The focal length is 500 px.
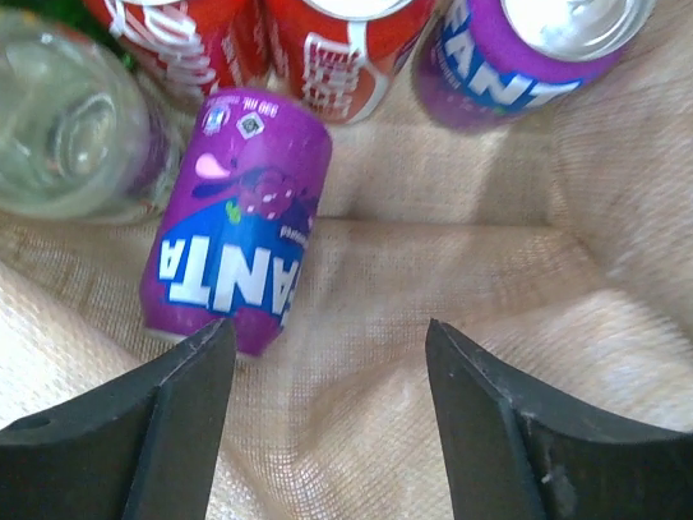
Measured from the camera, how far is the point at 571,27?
0.170m

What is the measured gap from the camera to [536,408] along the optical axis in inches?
3.25

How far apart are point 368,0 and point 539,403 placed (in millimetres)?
138

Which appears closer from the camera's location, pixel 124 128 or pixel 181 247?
pixel 124 128

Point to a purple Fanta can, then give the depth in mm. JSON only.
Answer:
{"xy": [241, 222], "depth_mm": 199}

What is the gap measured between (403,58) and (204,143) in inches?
3.48

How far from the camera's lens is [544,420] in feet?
0.246

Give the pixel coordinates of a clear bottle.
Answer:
[50, 119]

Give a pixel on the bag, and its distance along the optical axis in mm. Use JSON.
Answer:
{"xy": [446, 216], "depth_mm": 284}

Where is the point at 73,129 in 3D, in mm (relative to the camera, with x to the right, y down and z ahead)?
(-85, -41, 155)

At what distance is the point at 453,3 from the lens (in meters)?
0.195

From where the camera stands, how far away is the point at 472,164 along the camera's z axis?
0.285 m

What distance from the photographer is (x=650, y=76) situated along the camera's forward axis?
16.8 cm

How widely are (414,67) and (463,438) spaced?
0.210 metres

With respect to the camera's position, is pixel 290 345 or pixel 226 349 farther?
pixel 290 345

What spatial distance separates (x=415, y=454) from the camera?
159 millimetres

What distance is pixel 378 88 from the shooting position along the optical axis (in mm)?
224

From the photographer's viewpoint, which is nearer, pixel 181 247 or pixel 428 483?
pixel 428 483

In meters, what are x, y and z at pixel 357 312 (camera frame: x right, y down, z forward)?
(0.006, 0.028, 0.270)

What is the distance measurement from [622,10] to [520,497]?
165 mm
